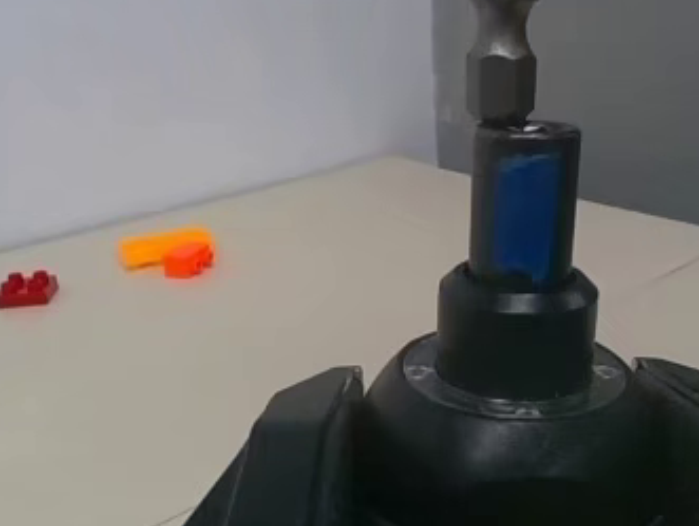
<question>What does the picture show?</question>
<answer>It shows a black tool holding a metal bit in front of a pale surface with a few small, brightly coloured pieces on it.</answer>
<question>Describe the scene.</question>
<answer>A black tool with a metal hex bit and a blue mark on its shaft fills the right foreground. Behind it is a pale beige surface with a dark red studded brick, a yellow-orange piece and a bright orange piece on the left. A light wall and a darker grey panel stand at the back.</answer>
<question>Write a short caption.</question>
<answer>A black bit-driving tool above a pale tabletop with colourful toy-like bricks.</answer>
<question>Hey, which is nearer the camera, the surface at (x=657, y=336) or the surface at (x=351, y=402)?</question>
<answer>The surface at (x=351, y=402)</answer>
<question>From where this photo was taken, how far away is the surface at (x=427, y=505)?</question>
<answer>~77mm</answer>
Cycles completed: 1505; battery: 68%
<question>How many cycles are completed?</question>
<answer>1505 cycles have been completed.</answer>
